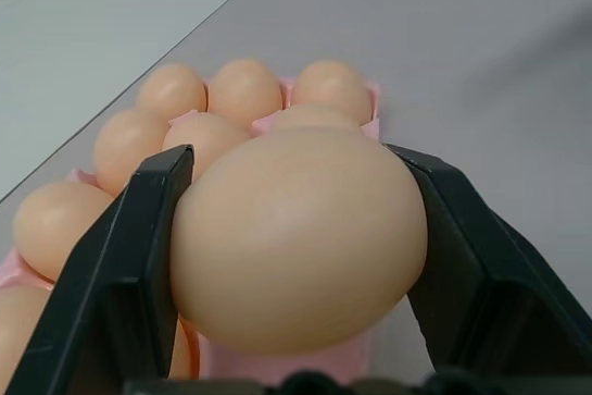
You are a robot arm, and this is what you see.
**In the real world, how wide is the egg at (301, 233)?
(A) 3.0 centimeters
(B) 4.3 centimeters**
(B)

**How far away does the egg at (301, 233) sit from the point where this was shot?
(A) 36.8 centimeters
(B) 11.7 centimeters
(C) 6.6 centimeters
(D) 20.8 centimeters**
(C)

